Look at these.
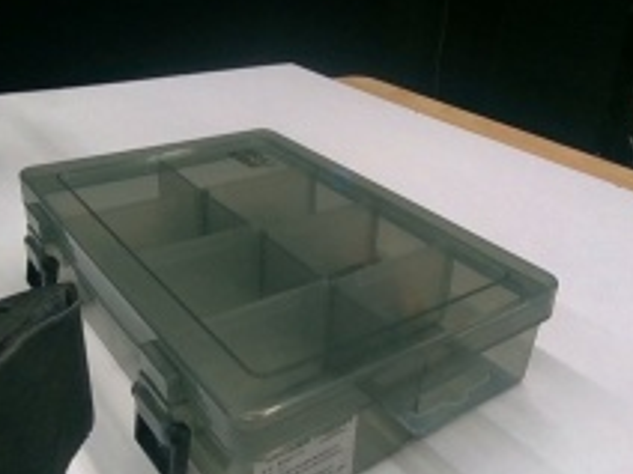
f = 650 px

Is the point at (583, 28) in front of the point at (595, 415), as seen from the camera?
no

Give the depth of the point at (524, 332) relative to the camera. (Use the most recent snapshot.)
around 0.225 m

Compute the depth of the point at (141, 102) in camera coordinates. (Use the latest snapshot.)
around 0.558 m

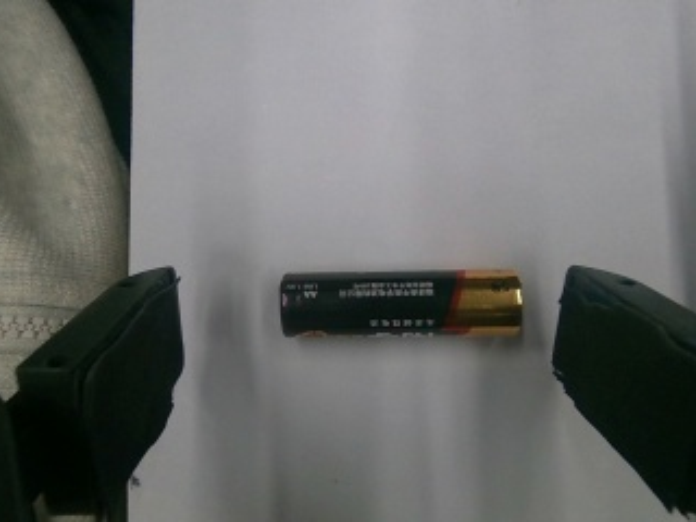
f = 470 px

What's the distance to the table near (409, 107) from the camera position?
around 0.111 m

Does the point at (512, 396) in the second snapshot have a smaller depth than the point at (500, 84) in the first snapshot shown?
yes

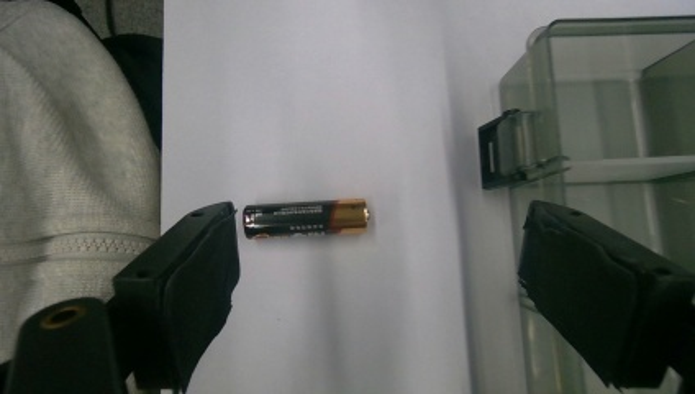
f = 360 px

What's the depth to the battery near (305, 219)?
around 0.141 m

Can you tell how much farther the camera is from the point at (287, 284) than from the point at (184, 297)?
around 0.083 m

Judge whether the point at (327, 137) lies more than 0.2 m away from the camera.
no

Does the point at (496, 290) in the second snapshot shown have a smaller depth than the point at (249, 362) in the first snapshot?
yes

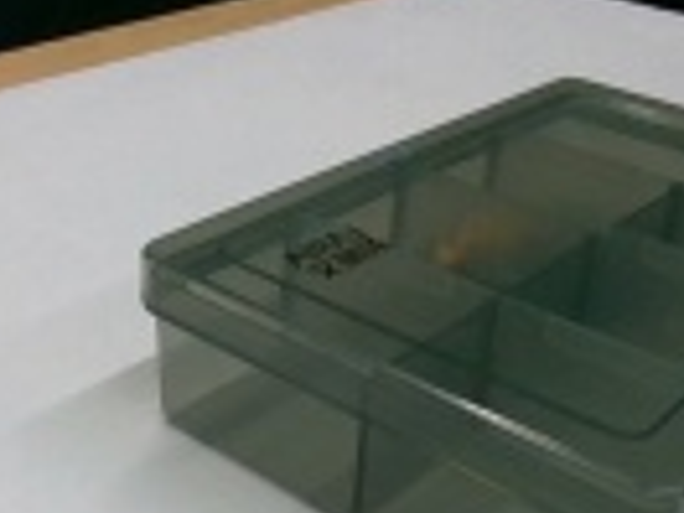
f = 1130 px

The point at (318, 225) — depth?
around 0.290 m

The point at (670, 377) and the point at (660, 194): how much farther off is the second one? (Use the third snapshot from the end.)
around 0.042 m

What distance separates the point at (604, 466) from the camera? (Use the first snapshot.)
around 0.214 m

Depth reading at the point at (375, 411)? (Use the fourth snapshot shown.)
around 0.223 m

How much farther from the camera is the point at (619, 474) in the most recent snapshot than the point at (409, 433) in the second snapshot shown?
0.086 m

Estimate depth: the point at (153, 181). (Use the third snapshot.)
around 0.188 m

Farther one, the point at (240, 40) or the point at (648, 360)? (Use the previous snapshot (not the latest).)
the point at (240, 40)

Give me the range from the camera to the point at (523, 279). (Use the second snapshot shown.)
around 0.109 m

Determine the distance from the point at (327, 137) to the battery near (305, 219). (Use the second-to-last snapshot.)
around 0.040 m

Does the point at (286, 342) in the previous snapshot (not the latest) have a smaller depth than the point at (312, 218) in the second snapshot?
no

